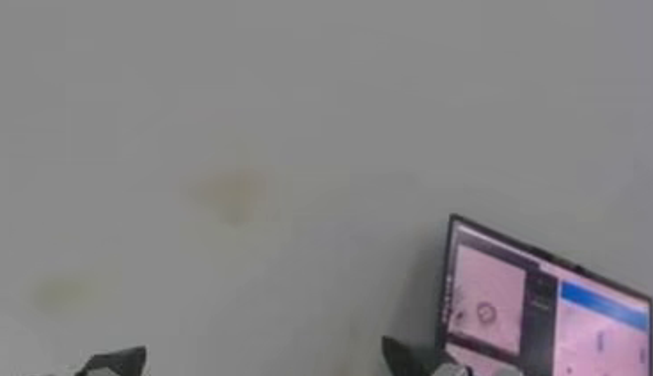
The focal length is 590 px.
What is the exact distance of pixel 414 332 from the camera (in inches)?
31.48

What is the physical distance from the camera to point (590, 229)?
0.903 m

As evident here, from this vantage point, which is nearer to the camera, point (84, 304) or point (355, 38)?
point (84, 304)

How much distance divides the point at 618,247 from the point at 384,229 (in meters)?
0.379

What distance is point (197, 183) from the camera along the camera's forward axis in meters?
0.689

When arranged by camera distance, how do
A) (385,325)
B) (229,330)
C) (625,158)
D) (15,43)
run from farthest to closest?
(625,158), (385,325), (229,330), (15,43)

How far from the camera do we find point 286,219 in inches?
28.82

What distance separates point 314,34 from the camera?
0.741 m

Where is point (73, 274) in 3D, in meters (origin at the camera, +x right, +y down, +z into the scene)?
(-0.290, 0.099, 0.634)

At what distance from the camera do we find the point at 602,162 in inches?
35.75

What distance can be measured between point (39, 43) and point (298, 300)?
43.3 cm

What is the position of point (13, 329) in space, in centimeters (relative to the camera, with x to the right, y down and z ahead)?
(-35.3, 15.9, 60.8)

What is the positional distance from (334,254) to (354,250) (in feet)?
0.089

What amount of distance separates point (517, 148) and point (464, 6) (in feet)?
0.674

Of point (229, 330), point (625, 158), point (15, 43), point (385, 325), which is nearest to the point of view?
point (15, 43)

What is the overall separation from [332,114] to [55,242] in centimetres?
37.0

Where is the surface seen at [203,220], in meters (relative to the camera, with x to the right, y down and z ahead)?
(-0.149, 0.040, 0.692)

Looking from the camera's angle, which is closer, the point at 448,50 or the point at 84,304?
the point at 84,304

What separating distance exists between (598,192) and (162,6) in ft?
2.177

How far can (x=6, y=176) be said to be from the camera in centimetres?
61.0

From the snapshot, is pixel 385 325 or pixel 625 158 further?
pixel 625 158

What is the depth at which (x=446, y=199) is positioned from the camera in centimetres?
81.4

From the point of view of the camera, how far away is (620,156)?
91.8cm
